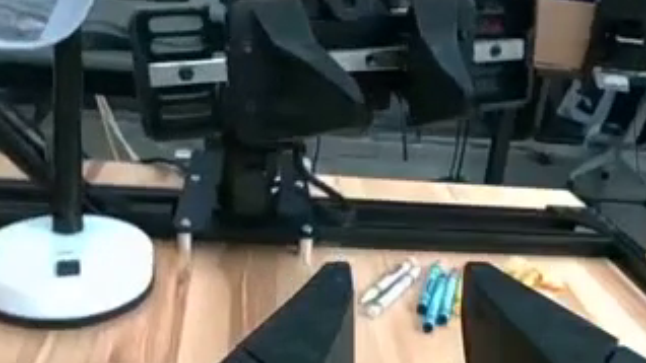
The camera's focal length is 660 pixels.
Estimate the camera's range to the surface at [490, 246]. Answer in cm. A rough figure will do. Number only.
64
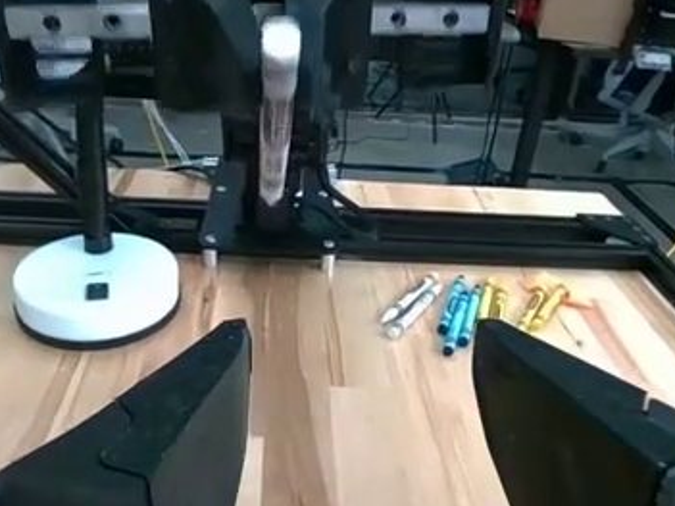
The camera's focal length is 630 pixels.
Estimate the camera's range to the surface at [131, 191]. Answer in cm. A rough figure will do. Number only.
65
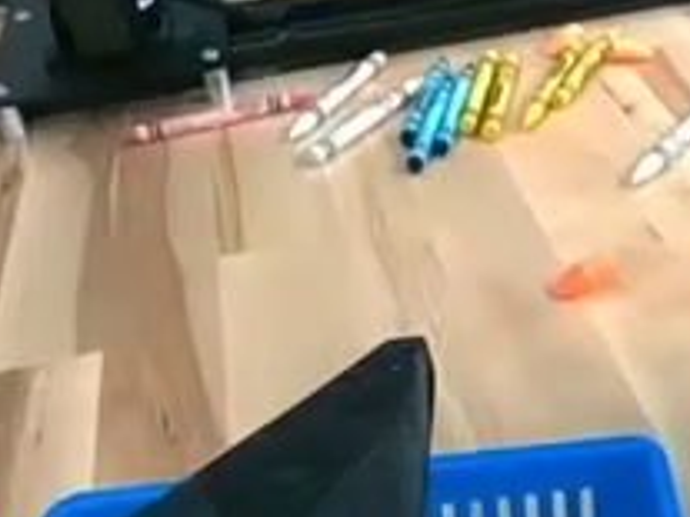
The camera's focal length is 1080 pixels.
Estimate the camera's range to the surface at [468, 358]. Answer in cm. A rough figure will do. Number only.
39
